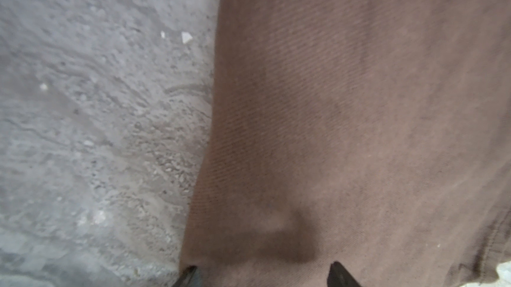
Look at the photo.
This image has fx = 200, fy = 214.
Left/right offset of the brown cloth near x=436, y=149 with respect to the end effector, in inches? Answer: Right by 3.6 in.
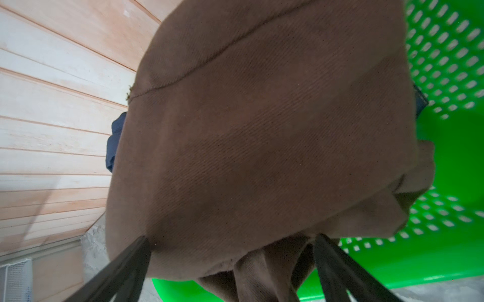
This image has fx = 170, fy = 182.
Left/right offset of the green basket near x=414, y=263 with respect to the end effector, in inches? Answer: Right by 4.1 in.
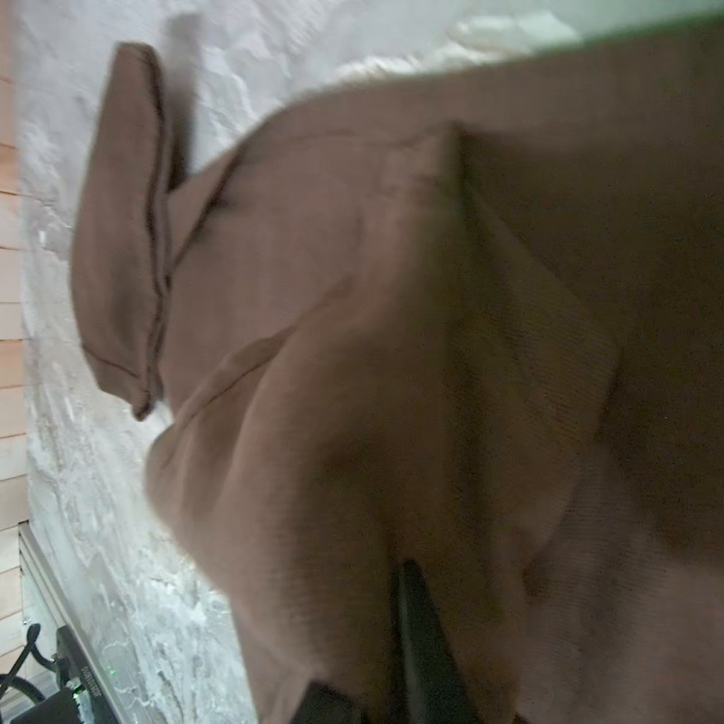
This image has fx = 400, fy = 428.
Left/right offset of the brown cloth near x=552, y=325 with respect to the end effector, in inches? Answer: Right by 2.1 in.
